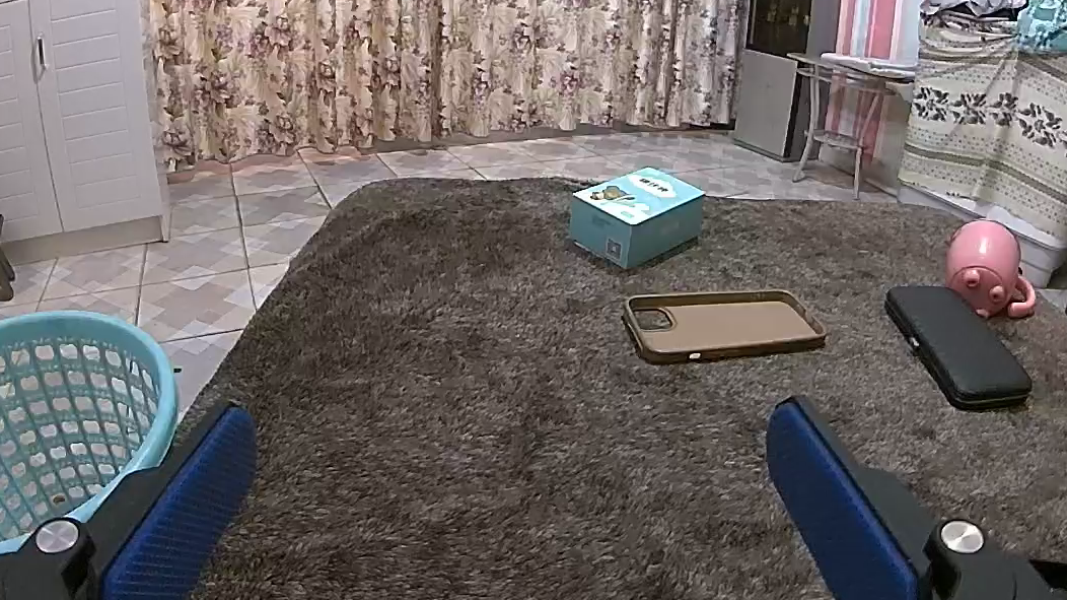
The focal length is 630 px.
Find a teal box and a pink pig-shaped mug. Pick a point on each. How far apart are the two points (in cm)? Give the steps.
Teal box: at (636, 215), depth ≈ 50.5 cm
Pink pig-shaped mug: at (987, 270), depth ≈ 42.7 cm
Offset across the image ≈ 31.5 cm
Depth offset = 50.5 - 42.7 = 7.8 cm
Distance = sqrt(offset across the image^2 + depth offset^2) = sqrt(31.5^2 + 7.8^2) = 32.5 cm
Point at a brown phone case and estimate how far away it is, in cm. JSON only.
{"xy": [721, 325], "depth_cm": 43.8}
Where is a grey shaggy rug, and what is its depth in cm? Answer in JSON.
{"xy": [488, 498], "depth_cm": 28.1}
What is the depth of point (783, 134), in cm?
276.8
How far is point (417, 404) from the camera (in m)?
0.344
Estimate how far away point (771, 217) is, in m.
0.603
